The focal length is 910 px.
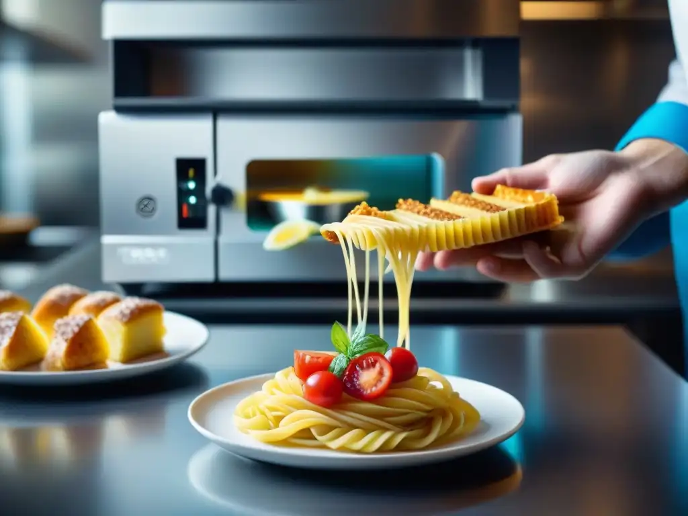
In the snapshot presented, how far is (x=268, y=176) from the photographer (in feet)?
6.54

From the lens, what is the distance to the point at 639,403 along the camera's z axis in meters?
1.08

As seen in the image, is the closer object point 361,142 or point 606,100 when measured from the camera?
point 361,142

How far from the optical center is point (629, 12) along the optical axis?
225 centimetres

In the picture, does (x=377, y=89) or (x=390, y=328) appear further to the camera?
(x=377, y=89)

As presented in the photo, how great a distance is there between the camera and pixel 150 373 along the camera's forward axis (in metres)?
1.23

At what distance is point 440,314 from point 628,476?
1110mm

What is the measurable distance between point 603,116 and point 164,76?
1.08 metres

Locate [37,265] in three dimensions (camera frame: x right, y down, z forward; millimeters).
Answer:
(-794, 18, 2357)

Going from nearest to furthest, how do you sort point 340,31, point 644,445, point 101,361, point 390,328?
point 644,445
point 101,361
point 390,328
point 340,31

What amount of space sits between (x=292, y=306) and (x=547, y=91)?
87 cm

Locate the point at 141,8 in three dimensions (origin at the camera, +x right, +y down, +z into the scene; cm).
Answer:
(-43, -53, 194)

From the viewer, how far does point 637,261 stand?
2.24m

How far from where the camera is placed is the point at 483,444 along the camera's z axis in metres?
0.82

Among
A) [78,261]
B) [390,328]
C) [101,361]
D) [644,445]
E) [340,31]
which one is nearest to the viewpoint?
[644,445]

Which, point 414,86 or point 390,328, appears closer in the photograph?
point 390,328

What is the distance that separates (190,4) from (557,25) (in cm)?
91

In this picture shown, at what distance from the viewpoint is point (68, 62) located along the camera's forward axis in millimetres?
2436

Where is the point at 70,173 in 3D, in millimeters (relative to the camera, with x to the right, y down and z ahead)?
(-739, -228, 2457)

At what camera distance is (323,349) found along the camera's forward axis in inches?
53.3

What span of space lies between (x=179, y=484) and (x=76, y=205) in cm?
180

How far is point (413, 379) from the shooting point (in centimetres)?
95

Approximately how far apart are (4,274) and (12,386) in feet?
4.00
